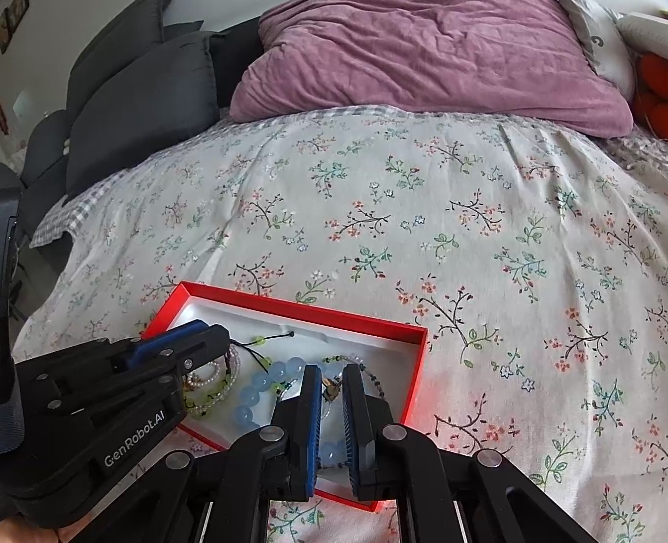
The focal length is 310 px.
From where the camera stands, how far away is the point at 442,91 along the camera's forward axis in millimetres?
434

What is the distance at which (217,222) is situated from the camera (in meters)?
0.350

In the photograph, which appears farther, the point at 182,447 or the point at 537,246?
the point at 537,246

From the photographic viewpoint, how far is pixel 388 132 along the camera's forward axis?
0.361m

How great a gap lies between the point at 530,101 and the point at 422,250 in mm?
405

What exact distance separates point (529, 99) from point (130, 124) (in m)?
0.931

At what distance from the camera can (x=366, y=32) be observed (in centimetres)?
45.9

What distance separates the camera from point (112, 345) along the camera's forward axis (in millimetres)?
140

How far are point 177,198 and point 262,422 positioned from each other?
0.363m

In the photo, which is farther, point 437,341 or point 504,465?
point 437,341

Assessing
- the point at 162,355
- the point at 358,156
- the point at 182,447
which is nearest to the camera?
the point at 162,355

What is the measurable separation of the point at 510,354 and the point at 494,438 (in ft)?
0.194

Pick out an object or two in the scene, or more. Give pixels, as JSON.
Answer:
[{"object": "blue bracelet", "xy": [251, 398]}]

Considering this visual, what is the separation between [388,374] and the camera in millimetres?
152

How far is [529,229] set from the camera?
0.791 ft

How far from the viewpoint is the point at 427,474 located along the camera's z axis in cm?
5.9

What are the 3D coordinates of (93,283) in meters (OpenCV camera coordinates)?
(-0.383, 0.011, 0.380)

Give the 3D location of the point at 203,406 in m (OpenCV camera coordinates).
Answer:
(-0.078, 0.079, 0.158)
